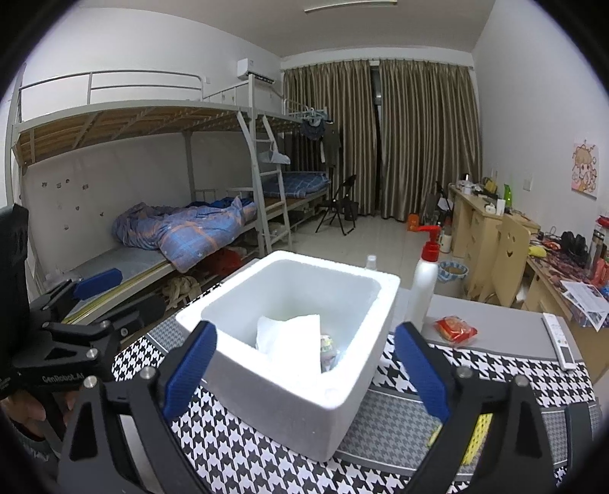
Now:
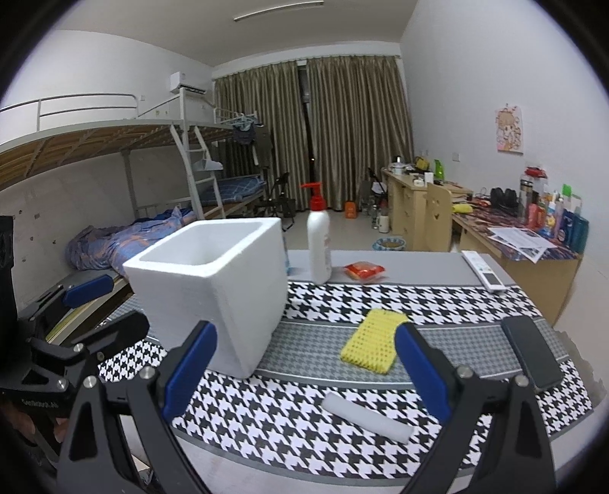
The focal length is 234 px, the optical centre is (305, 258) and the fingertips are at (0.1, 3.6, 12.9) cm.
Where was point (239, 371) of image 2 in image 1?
[319, 454]
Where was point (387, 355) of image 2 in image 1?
[473, 446]
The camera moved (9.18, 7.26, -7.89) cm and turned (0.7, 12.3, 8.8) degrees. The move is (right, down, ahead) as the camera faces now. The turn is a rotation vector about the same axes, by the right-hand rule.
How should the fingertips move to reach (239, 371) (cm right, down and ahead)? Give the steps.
Match in image 1: (319, 454)
Lens distortion: too large to triangulate
Depth by eye ≈ 25.8 cm
Right of the camera ≈ -8.1 cm
Down from the camera ≈ 13.9 cm
From the fingertips = (right, down, depth) - fingertips = (-8.1, 13.9, 25.8) - (0.1, 3.6, 12.9) = (-8.2, 10.3, 12.9) cm
Between the fingers? no
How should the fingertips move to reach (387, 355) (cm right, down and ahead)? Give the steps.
Match in image 1: (473, 446)
Lens distortion: too large to triangulate
Depth by eye ≈ 26.9 cm
Right of the camera ≈ 10.5 cm
Down from the camera ≈ 12.5 cm
From the fingertips = (right, down, depth) - fingertips = (10.5, 12.5, 26.9) - (0.1, 3.6, 12.9) = (10.4, 8.9, 14.0) cm
Between the fingers? no
